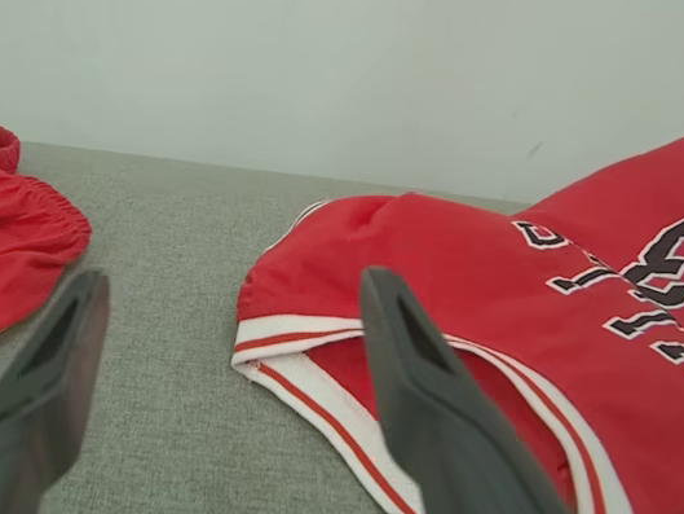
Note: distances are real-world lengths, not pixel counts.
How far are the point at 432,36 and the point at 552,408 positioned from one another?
0.44m

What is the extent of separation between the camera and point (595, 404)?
0.23 m

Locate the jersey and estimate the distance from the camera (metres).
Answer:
[563, 295], 0.285 metres

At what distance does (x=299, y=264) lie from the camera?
0.26m

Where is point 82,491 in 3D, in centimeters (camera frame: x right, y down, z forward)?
(-8.3, 7.6, 19.4)

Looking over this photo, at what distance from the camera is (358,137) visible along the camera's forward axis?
0.62 m

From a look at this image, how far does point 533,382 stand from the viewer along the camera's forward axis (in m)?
0.23

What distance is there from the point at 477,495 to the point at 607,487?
14.7cm

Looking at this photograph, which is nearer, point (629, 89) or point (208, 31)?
point (208, 31)

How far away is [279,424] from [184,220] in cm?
15.3

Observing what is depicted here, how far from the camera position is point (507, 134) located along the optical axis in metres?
0.64

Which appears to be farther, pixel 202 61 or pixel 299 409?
pixel 202 61

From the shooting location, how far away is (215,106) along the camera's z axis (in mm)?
586

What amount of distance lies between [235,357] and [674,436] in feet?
0.49

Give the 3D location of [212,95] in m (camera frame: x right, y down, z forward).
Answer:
(-0.121, -0.153, 0.581)

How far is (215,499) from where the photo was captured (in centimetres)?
20.5

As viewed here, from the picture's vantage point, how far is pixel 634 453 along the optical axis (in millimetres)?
218

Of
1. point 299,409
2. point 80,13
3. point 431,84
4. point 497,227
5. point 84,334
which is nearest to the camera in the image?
point 84,334
